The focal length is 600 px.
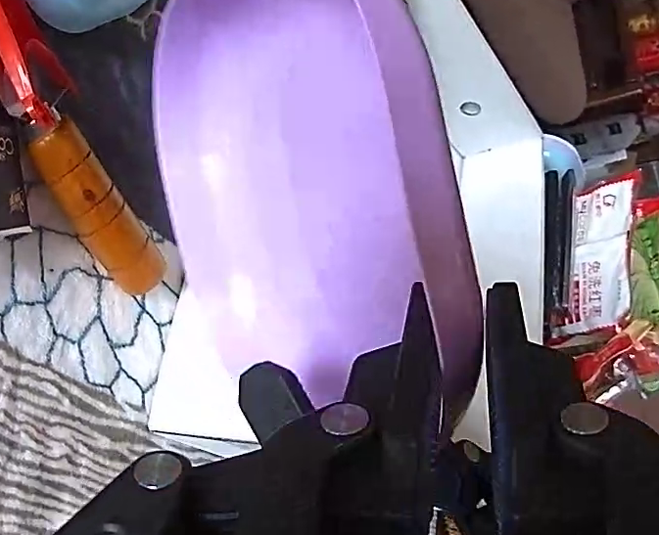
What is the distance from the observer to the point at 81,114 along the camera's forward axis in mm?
295

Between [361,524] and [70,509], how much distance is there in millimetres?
246

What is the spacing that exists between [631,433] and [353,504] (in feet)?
0.126

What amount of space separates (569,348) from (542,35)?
92.5 cm

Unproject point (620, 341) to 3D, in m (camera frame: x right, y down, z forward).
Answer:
(0.301, 0.089, 0.586)

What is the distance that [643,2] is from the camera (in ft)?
5.933

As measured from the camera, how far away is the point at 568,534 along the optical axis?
0.068m

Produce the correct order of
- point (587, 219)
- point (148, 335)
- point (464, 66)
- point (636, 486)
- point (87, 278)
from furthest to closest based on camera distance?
point (587, 219), point (464, 66), point (148, 335), point (87, 278), point (636, 486)

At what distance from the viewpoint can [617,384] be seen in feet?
2.161

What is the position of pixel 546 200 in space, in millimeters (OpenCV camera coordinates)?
(234, -69, 621)

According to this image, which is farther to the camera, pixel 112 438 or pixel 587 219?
pixel 587 219

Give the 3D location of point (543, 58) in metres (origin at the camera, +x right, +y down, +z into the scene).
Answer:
(0.505, -0.495, 1.308)

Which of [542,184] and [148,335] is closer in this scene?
[148,335]

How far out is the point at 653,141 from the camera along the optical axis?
2264 mm

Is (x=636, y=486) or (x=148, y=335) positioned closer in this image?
(x=636, y=486)

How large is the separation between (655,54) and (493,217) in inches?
68.92

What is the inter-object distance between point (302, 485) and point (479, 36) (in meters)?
0.513

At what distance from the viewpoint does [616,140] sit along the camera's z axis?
6.753 ft

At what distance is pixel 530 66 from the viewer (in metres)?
1.321

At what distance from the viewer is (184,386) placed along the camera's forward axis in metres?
0.306

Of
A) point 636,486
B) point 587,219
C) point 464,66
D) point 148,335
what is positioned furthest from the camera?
point 587,219

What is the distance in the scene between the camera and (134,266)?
294mm

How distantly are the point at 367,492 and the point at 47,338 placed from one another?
23.7 centimetres
